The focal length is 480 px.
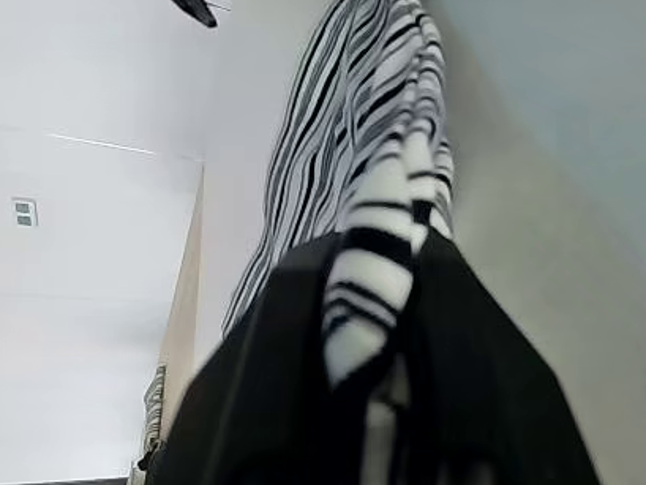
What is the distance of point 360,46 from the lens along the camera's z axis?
175 millimetres

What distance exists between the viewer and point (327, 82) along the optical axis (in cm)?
21.8

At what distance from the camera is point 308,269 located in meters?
0.071

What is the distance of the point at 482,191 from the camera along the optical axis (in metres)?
0.153

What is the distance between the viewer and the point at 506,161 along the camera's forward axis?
0.146m

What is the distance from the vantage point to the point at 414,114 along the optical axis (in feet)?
0.391

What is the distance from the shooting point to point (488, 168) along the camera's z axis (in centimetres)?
15.3

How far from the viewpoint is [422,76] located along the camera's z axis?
13.3cm
